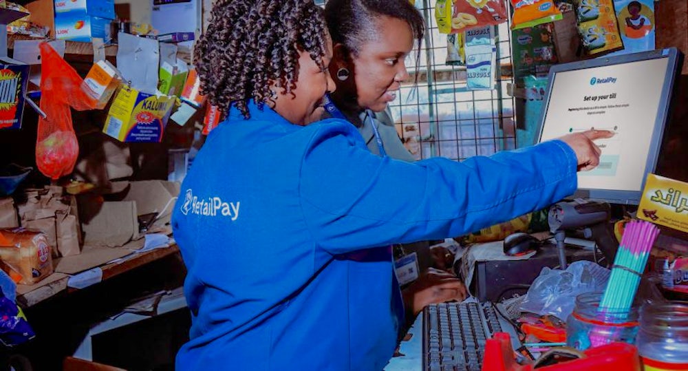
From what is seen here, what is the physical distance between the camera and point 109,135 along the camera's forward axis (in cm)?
222

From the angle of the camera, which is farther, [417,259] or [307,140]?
[417,259]

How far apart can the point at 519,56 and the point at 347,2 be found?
2.47 feet

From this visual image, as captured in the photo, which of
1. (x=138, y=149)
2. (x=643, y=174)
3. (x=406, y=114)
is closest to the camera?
(x=643, y=174)

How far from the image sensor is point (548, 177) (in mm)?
997

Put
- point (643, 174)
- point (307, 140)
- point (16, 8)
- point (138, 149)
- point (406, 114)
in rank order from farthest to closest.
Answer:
point (406, 114) > point (138, 149) > point (16, 8) > point (643, 174) > point (307, 140)

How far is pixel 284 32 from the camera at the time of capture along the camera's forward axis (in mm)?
1043

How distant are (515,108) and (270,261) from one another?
1543 mm

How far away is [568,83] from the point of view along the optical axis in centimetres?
173

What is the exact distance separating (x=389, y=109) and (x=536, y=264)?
0.91m

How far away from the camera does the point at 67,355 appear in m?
2.11

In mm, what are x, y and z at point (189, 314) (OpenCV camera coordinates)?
(-654, 547, 2535)

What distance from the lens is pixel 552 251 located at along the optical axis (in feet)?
5.35

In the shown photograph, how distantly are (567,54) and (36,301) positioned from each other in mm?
1757

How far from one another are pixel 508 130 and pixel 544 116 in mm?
1039

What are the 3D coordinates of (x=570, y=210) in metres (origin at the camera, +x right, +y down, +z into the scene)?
(0.55, 0.06, 1.44)

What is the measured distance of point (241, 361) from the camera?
1033 millimetres

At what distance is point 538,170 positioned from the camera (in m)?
0.99

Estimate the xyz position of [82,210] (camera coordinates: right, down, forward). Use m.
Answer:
(-0.96, 0.09, 2.21)

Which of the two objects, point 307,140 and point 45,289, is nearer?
point 307,140

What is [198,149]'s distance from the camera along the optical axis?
110 inches

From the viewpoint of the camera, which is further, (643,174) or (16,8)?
(16,8)

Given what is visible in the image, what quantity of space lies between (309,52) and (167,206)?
160 cm
